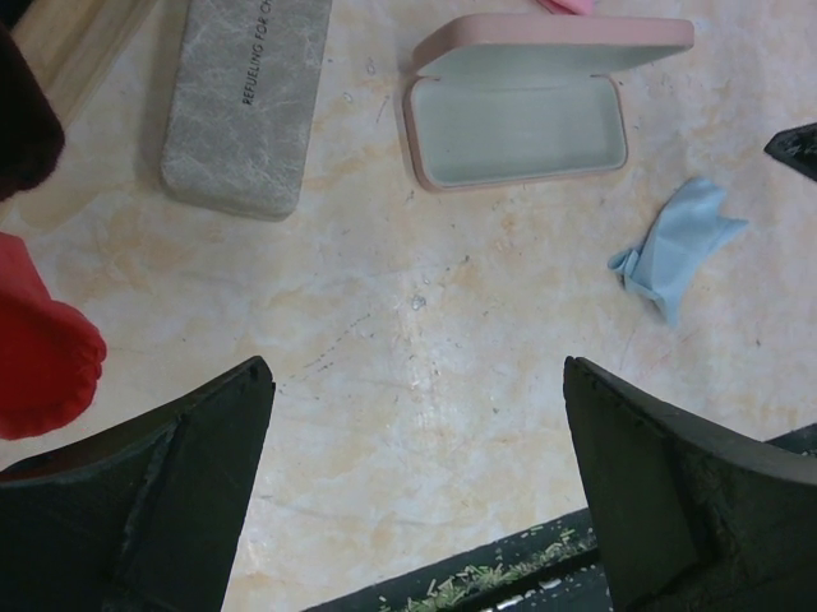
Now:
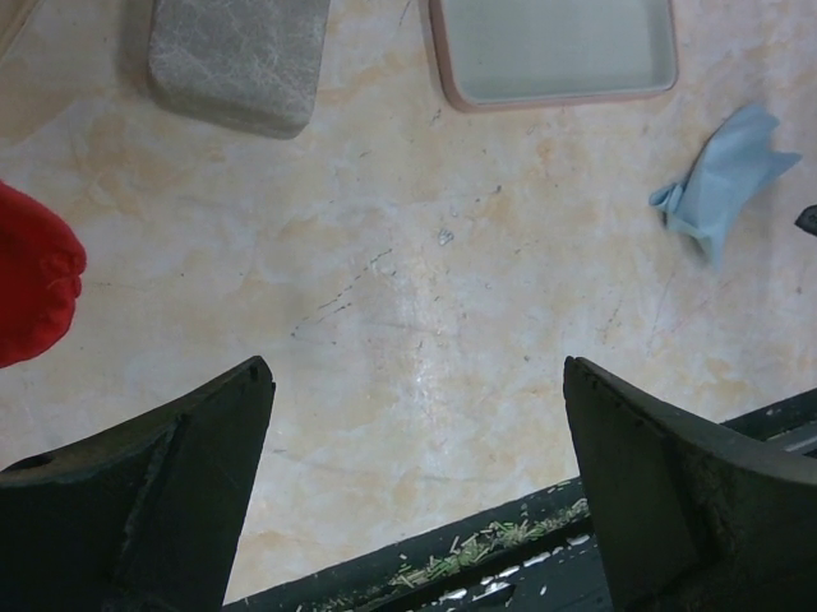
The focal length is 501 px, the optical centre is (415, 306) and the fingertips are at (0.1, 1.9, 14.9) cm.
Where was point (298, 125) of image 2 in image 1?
[285, 213]
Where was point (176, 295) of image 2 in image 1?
[178, 357]
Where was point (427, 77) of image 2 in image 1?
[401, 164]
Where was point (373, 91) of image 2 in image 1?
[353, 177]
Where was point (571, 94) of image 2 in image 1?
[531, 175]
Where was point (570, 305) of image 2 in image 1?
[536, 361]
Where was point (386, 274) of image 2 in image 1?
[364, 336]
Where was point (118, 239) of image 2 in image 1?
[129, 310]
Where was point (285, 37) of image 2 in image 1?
[275, 143]
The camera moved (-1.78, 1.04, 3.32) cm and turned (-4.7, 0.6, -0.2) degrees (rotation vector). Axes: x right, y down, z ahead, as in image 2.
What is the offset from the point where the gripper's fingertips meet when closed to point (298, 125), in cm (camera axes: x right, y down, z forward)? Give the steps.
Same point in image 1: (285, 213)
Lens distortion: small
Corrected for the turn = (285, 213) rotated by (4.7, -0.6, 0.2) degrees = (277, 169)
Parallax in y = 169 - 125 = 44 px
Pixels from centre = 169 - 306 = -137 px
Depth = (focal length × move down - pixels from centre × move ahead) / parallax = (501 × 1.04 - (-137) × 3.32) / 44 = (521.04 - (-454.84)) / 44 = 975.88 / 44 = 22.2 cm
Right of the camera = (x - centre x) × depth / focal length = (298 - 415) × 22.2 / 501 = -5.2 cm
Down from the camera = (y - centre y) × depth / focal length = (125 - 306) × 22.2 / 501 = -8.0 cm
Offset = (right, down, depth) - fingertips = (-5.2, -8.0, 22.2) - (0.1, 1.9, 14.9) = (-5.3, -9.9, 7.3) cm
If I closed now, would that point be between the fingertips? no
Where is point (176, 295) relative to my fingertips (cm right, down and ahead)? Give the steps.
Same point in image 1: (178, 357)
Lens distortion: small, but the shift is too small to rely on once the turn is undone
Depth by eye ≈ 22.8 cm
Right of the camera = (x - centre x) × depth / focal length = (176 - 415) × 22.8 / 501 = -10.9 cm
Down from the camera = (y - centre y) × depth / focal length = (295 - 306) × 22.8 / 501 = -0.5 cm
Offset = (right, down, depth) - fingertips = (-10.9, -0.5, 22.8) - (0.1, 1.9, 14.9) = (-11.0, -2.4, 7.9) cm
If I closed now, would that point be between the fingertips? no
